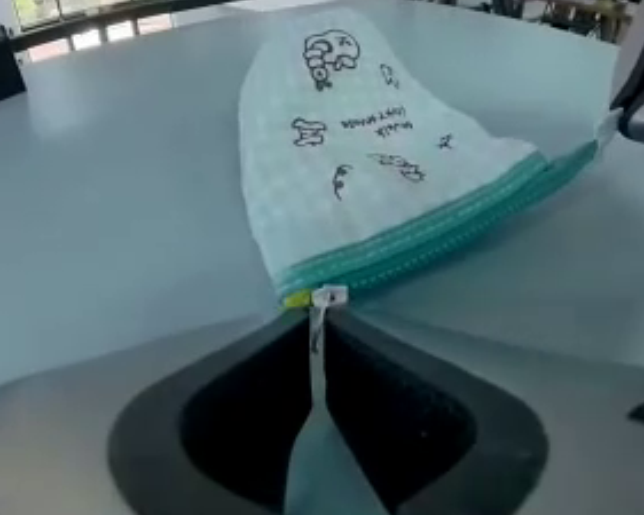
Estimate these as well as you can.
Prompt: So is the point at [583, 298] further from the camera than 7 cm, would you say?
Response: Yes

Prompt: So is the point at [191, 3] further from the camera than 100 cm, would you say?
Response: No

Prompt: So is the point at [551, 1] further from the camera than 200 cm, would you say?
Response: No

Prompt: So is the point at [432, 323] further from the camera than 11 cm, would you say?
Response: Yes

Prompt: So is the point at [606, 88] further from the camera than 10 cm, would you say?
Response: Yes

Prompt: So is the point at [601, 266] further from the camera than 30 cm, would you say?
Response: No

